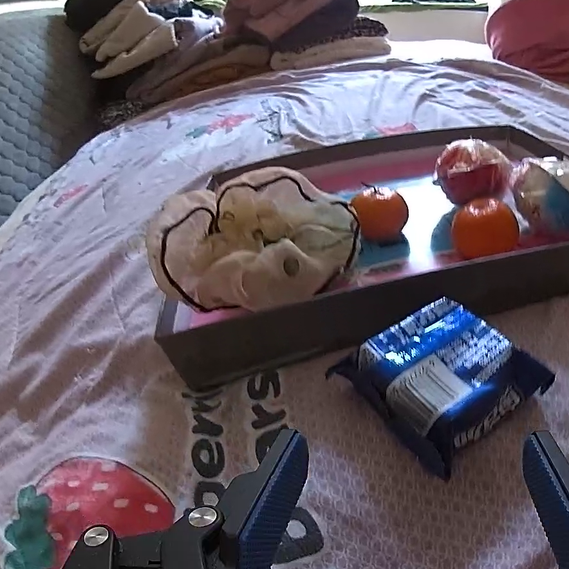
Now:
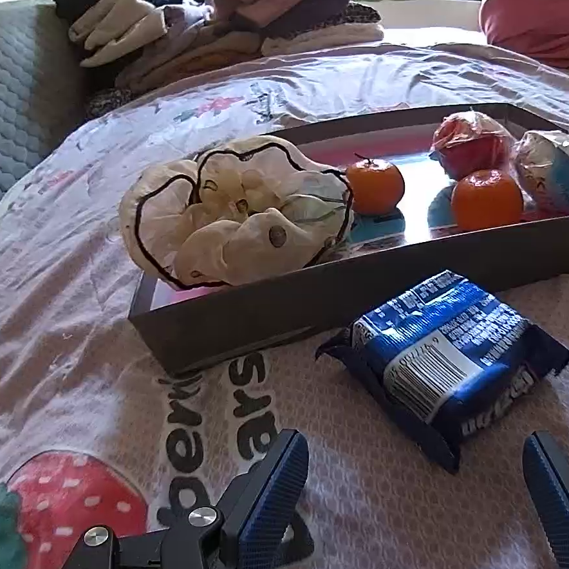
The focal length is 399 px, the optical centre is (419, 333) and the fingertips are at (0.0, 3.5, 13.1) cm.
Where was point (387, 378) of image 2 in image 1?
[389, 396]
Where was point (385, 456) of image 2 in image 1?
[386, 464]
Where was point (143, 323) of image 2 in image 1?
[167, 342]
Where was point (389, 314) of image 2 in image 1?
[391, 339]
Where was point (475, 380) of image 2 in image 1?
[466, 398]
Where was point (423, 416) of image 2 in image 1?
[420, 430]
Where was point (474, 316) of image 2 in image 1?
[466, 341]
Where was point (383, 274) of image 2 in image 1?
[386, 301]
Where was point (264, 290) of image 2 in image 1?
[279, 315]
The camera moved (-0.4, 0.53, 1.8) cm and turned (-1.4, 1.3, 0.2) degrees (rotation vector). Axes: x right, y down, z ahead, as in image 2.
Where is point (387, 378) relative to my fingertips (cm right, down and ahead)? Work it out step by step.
Same point in image 1: (389, 396)
Lens distortion: small
Without the rotation = (389, 396) rotated by (1.4, -1.3, -0.2) degrees = (380, 386)
Parallax in y = 386 − 378 = 8 px, too small to triangulate
Depth ≈ 12.8 cm
Right of the camera = (x − centre x) × depth / focal length = (387 − 419) × 12.8 / 399 = -1.0 cm
Down from the camera = (y − centre y) × depth / focal length = (378 − 333) × 12.8 / 399 = 1.4 cm
From the fingertips = (right, down, depth) − fingertips = (-1.0, 1.4, 12.8) − (0.0, 3.5, 13.1) = (-1.0, -2.1, -0.3) cm
Would closing now pinch that exact spot? no
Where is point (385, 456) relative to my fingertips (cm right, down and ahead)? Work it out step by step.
Same point in image 1: (386, 464)
Lens distortion: small
Without the rotation = (386, 464) rotated by (1.4, -1.3, -0.2) degrees = (378, 454)
Parallax in x = 378 − 385 = -7 px, too small to triangulate
Depth ≈ 13.1 cm
Right of the camera ≈ -1.2 cm
Down from the camera ≈ 4.2 cm
From the fingertips = (right, down, depth) − fingertips = (-1.2, 4.2, 13.1) − (0.0, 3.5, 13.1) = (-1.2, 0.7, 0.0) cm
Would closing now pinch that exact spot? yes
